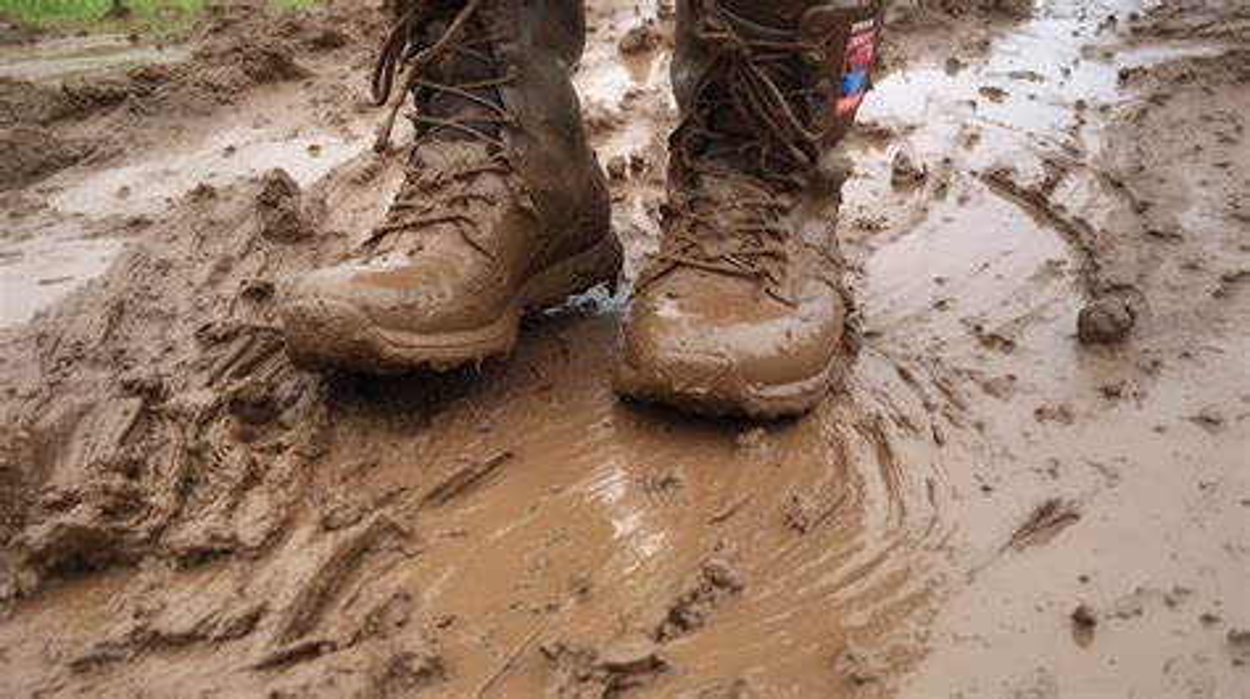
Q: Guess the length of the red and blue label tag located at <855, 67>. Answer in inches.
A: 2.3 in.
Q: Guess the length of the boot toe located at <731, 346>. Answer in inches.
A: 4.6 in.
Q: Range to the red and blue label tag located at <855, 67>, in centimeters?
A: 90.5 cm.
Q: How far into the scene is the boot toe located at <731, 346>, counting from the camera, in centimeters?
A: 81.4 cm.
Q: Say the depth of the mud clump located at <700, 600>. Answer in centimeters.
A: 71.9 cm.
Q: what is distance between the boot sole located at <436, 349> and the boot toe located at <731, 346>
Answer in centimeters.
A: 15.8 cm.
